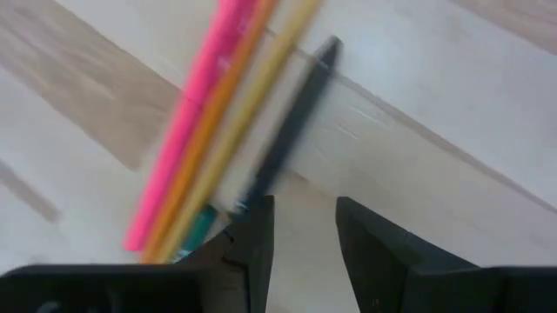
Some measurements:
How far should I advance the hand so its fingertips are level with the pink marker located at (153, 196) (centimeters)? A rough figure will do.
2 cm
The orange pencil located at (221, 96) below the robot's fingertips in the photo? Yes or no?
no
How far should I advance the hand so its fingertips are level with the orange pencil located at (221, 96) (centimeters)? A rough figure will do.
3 cm
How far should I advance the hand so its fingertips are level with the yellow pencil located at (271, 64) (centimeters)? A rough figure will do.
3 cm
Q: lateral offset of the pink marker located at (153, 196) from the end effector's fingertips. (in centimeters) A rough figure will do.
7 cm to the left
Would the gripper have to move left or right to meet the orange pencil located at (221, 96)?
left
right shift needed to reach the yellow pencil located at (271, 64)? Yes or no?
no
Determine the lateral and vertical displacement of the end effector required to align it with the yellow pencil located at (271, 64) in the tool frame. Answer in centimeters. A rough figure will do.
1 cm to the left, 5 cm up
